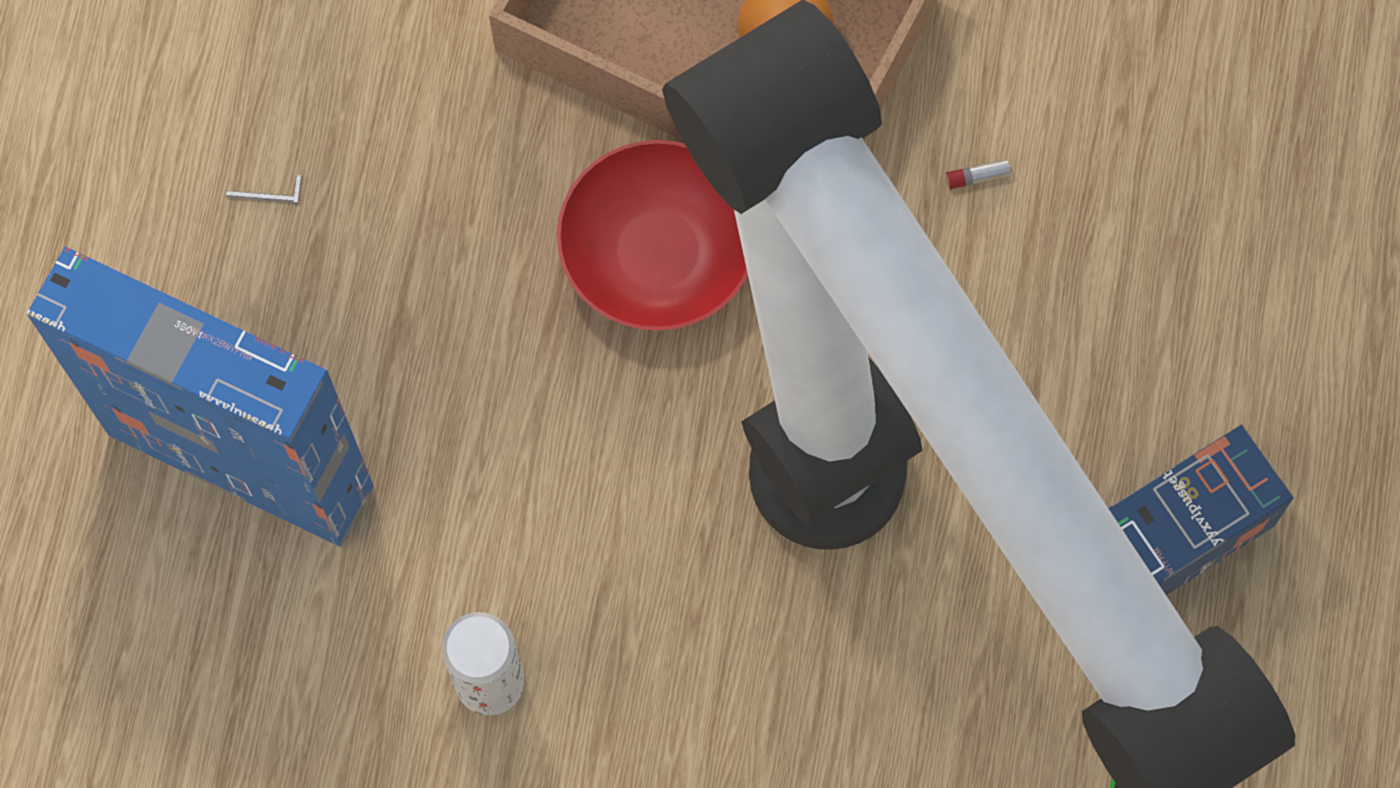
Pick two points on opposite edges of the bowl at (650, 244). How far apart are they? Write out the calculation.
Physical size ≈ 15.3 cm
Edges: (590, 164), (705, 317)
Size in pixels = √((705 - 590)² + (317 - 164)²) = 191 px
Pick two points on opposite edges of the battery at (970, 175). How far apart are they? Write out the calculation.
Physical size ≈ 5.3 cm
Edges: (946, 181), (1010, 167)
Size in pixels = √((1010 - 946)² + (181 - 167)²) = 66 px
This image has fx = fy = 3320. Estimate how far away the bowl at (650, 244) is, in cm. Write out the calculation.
Depth = focal length · physical size / size in pixels = 3320 · 15.3 / 191 = 265.9 cm
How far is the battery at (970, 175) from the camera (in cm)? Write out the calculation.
Depth = focal length · physical size / size in pixels = 3320 · 5.3 / 66 = 266.6 cm
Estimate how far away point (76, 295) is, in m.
2.287
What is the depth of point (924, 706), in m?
2.530
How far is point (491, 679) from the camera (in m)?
2.405
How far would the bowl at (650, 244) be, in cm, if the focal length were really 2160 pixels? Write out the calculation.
Depth = focal length · physical size / size in pixels = 2160 · 15.3 / 191 = 173.0 cm
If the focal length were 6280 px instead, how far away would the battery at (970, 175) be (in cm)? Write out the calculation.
Depth = focal length · physical size / size in pixels = 6280 · 5.3 / 66 = 504.3 cm
